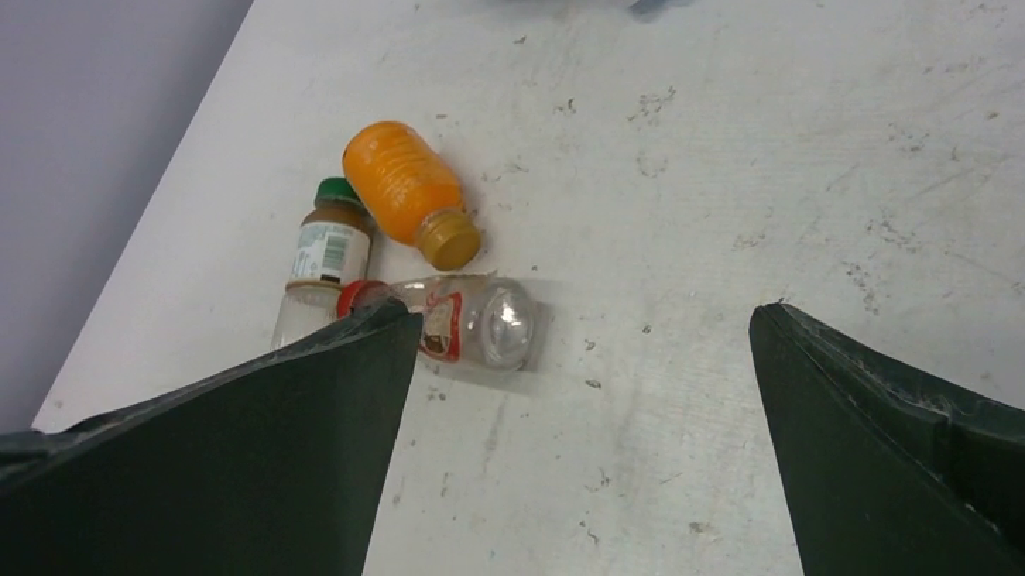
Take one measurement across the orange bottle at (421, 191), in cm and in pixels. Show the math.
Physical span ≈ 6.4 cm
Edge pixels: (376, 222), (452, 171)
Span in pixels = √((452 - 376)² + (222 - 171)²) = 92 px
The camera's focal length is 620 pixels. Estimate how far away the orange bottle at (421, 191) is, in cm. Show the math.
Depth = focal length · physical span / span in pixels = 620 · 6.4 / 92 = 43.1 cm
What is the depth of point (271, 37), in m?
0.704
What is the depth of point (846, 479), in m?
0.095
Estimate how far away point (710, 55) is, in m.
0.420
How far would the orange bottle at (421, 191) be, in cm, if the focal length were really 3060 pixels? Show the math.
Depth = focal length · physical span / span in pixels = 3060 · 6.4 / 92 = 212.9 cm
